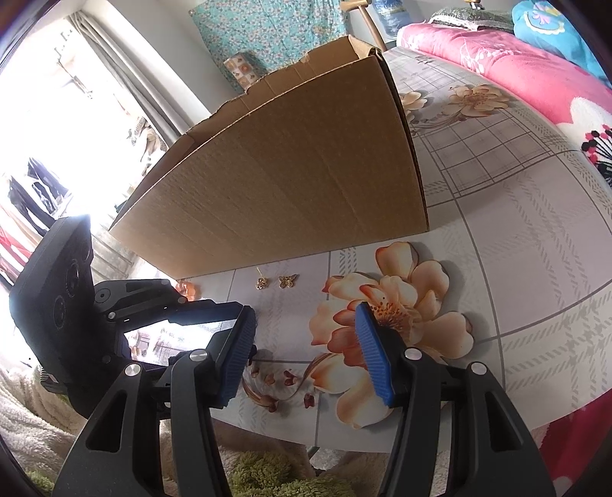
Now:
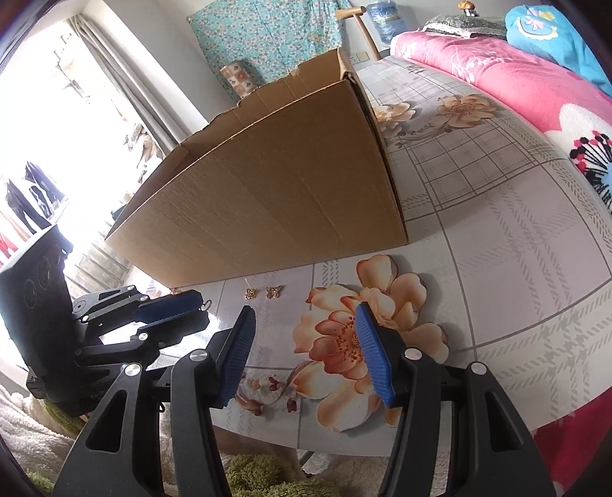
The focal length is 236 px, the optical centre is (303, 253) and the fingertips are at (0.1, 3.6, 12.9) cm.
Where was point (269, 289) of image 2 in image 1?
[282, 278]
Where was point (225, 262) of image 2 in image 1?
[236, 250]
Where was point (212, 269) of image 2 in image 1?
[222, 259]
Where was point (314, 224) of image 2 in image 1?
[334, 209]
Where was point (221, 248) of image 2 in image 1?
[232, 236]
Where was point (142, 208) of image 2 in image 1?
[148, 194]
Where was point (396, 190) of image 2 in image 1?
[419, 173]
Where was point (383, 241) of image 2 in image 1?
[403, 227]
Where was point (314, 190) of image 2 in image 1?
[336, 172]
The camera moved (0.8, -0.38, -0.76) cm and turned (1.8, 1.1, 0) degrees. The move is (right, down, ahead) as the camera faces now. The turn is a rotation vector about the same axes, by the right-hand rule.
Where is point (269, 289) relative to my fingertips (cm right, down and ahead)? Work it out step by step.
Match in image 1: (282, 278)
Lens distortion: small
With the camera's turn undone = (282, 278) rotated by (-1.8, -1.1, 0) degrees = (277, 286)
Shift in x = 277 - 269 = 8 px, too small to triangulate
Depth by eye ≈ 18.9 cm
Right of the camera = (x - centre x) × depth / focal length = (269 - 303) × 18.9 / 236 = -2.7 cm
Down from the camera = (y - centre y) × depth / focal length = (289 - 253) × 18.9 / 236 = 2.9 cm
Offset = (right, down, depth) - fingertips = (-2.7, 2.9, 18.9) - (0.1, 3.6, 12.9) = (-2.8, -0.7, 6.0) cm
Would the fingertips close on that exact spot? no
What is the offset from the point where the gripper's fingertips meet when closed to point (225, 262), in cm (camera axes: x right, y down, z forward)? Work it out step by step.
Match in image 1: (236, 250)
Lens distortion: small
With the camera's turn undone = (236, 250) rotated by (-1.8, -1.1, 0) degrees = (231, 257)
Shift in x = 231 - 225 = 6 px, too small to triangulate
Depth by eye ≈ 19.5 cm
Right of the camera ≈ -6.7 cm
Down from the camera ≈ 0.8 cm
Offset = (right, down, depth) - fingertips = (-6.7, 0.8, 19.5) - (0.1, 3.6, 12.9) = (-6.8, -2.8, 6.6) cm
Would the fingertips close on that exact spot? no
